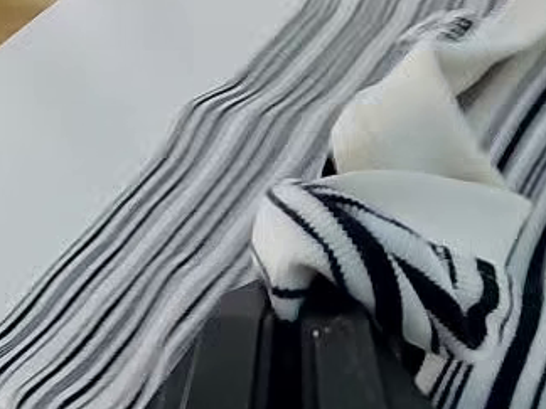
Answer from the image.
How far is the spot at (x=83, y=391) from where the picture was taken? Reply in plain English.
Roughly 18.2 cm from the viewpoint.

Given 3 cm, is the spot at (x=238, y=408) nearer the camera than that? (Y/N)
N

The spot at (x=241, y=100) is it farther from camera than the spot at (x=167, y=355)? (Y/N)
Y

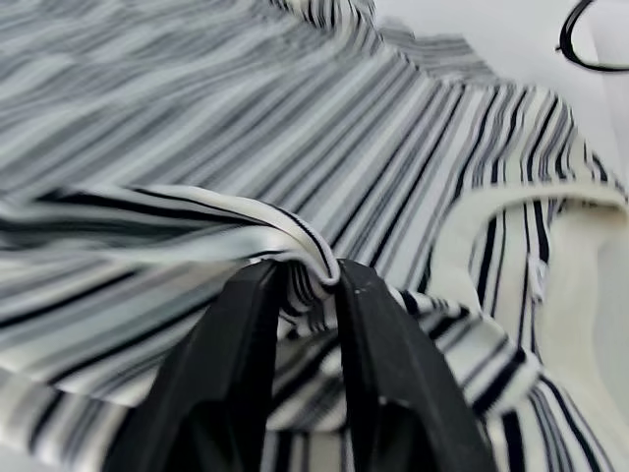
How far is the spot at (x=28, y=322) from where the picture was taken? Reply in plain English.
Roughly 9.7 cm from the viewpoint.

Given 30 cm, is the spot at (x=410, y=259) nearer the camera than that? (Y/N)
Y

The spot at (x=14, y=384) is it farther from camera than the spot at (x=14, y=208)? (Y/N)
N

